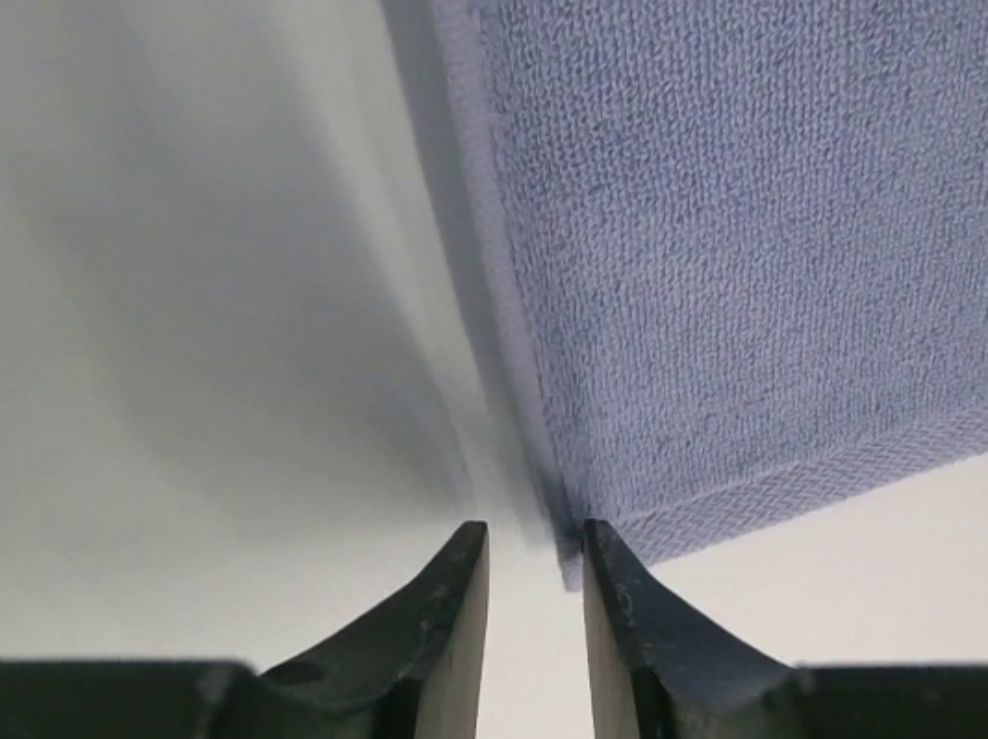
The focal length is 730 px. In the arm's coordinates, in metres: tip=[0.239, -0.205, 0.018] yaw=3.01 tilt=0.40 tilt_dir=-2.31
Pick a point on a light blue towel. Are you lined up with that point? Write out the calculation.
Light blue towel: at (805, 245)
Spot straight below the gripper: (532, 510)
Error right in the image: about 0.051 m
Error up in the image: about 0.055 m
Image right, in the arm's axes = (cos(yaw), sin(yaw)) = (cos(3.01), sin(3.01)) = (-0.991, 0.131)
Image up, in the arm's axes = (-sin(yaw), cos(yaw)) = (-0.131, -0.991)
Move = error right * image right + error up * image up = 0.051 * (-0.991, 0.131) + 0.055 * (-0.131, -0.991) = (-0.058, -0.048) m
New position = tip + move = (0.239, -0.205) + (-0.058, -0.048) = (0.181, -0.253) m
Length of the move = sqrt((-0.058)^2 + (-0.048)^2) = 0.075 m
Lined up (within 0.02 m)? 0.075 >= 0.02, so no
